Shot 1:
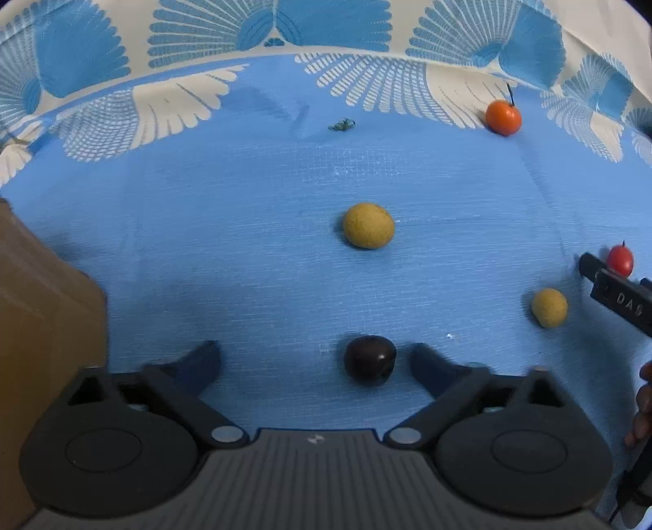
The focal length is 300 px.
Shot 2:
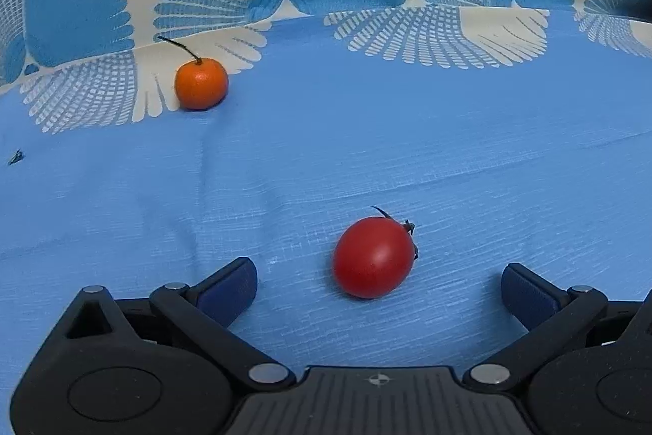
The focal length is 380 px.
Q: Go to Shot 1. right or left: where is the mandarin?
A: Right
